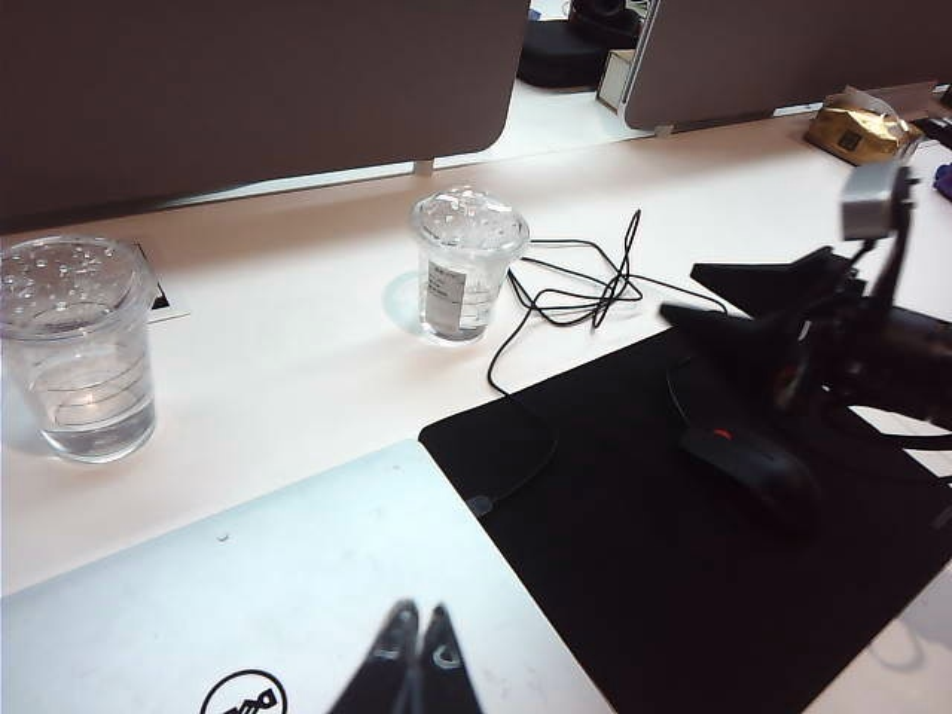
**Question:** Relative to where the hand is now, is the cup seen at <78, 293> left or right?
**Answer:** left

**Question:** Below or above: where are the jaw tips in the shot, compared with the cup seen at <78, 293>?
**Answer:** below

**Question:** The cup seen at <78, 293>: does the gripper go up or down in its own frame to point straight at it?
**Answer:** down

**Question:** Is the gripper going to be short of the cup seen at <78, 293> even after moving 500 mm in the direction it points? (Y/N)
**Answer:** N

